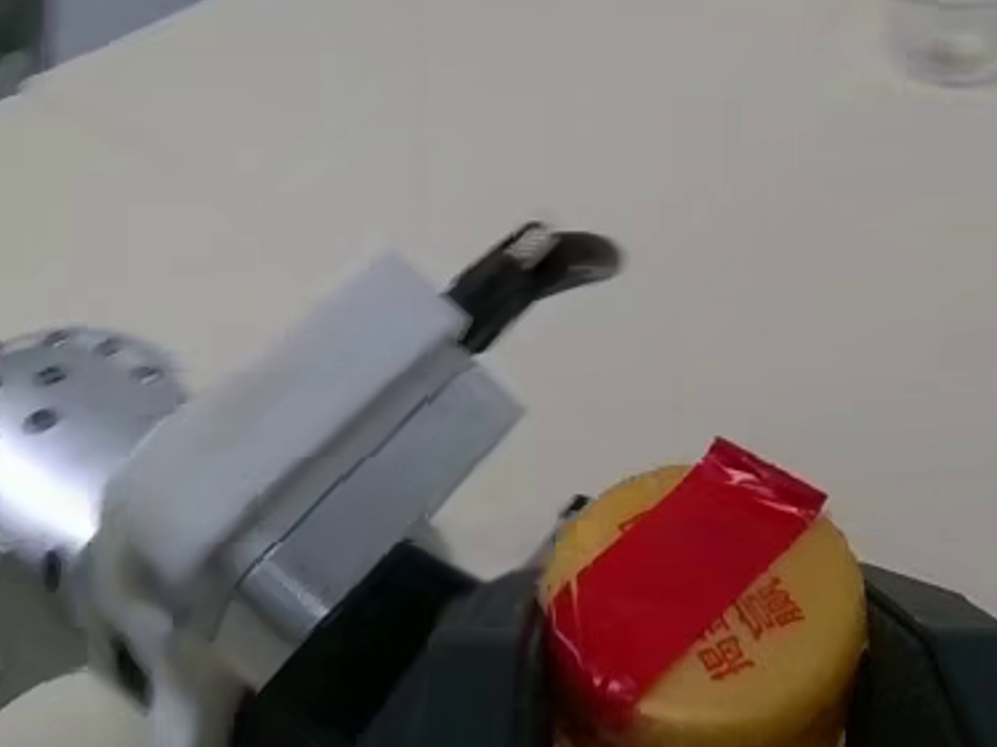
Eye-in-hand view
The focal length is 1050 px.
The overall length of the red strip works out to 2.5cm.
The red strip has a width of 1.1cm.
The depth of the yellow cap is 8.7cm.
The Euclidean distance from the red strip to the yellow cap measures 0.8cm.
